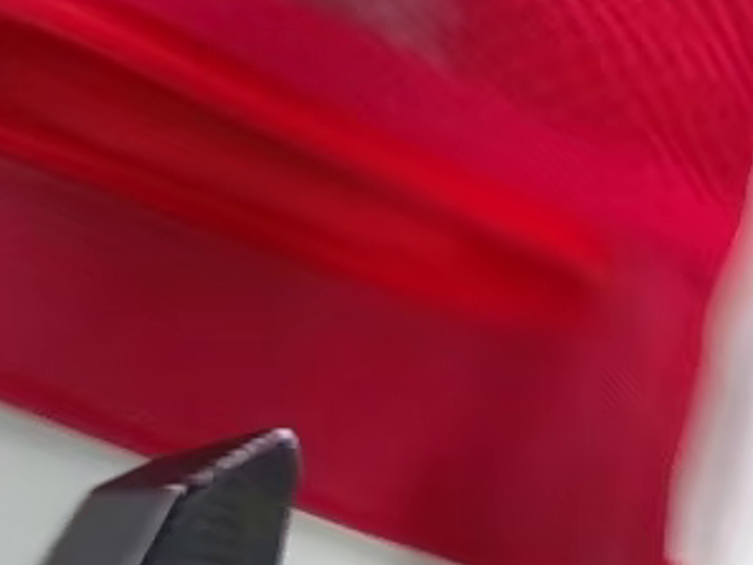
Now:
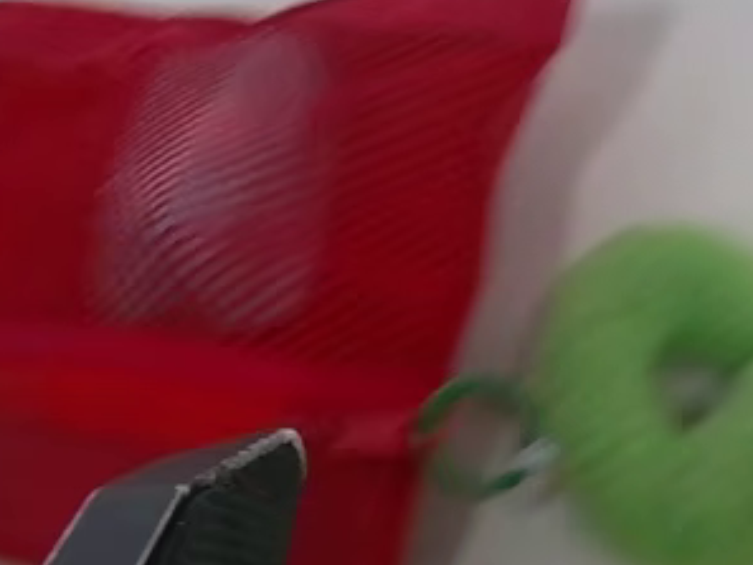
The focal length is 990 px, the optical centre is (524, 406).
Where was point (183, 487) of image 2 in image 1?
on the gripper
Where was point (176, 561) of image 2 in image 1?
on the gripper
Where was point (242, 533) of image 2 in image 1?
on the gripper
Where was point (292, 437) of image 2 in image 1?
on the gripper
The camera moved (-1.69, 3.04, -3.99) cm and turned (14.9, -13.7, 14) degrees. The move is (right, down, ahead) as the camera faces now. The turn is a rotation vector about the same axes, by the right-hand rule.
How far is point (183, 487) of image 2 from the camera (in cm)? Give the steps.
In image 1: it moves with the camera, so can't triangulate
Depth by eye ~ 7.5 cm
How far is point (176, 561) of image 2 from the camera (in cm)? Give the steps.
In image 1: it moves with the camera, so can't triangulate
Depth by eye ~ 6.9 cm
